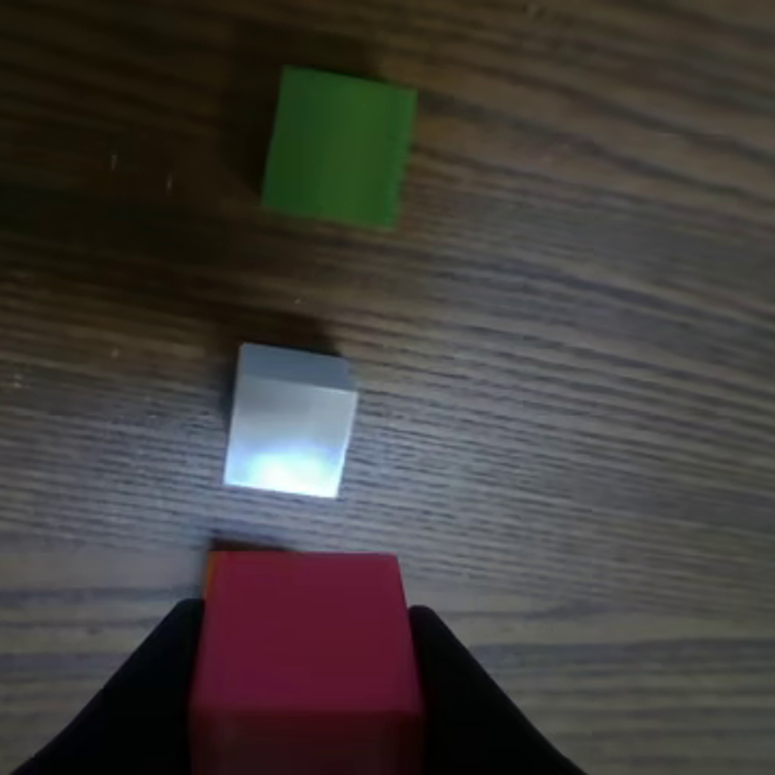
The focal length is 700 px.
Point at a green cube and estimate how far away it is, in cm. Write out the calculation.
Location: (345, 117)
Edges: (327, 218), (351, 78)
Size in the image = √((351 - 327)² + (218 - 78)²) = 142 px
True size ≈ 2.6 cm
Depth = focal length · true size / size in the image = 700 · 2.6 / 142 = 12.8 cm
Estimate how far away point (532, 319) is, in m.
0.176
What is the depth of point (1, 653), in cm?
19.8
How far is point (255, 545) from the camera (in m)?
0.191
